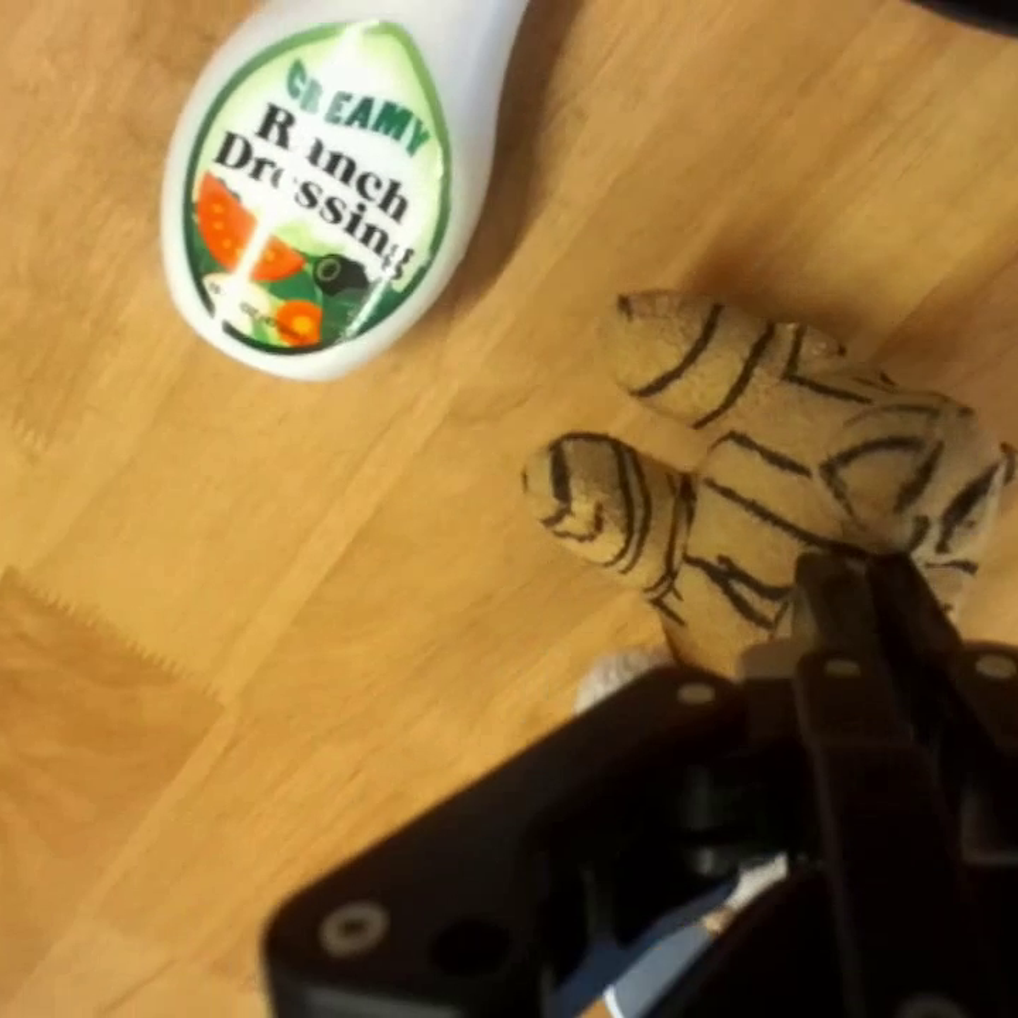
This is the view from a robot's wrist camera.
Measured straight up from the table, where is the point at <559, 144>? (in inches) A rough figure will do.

0 inches

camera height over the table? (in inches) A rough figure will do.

10 inches

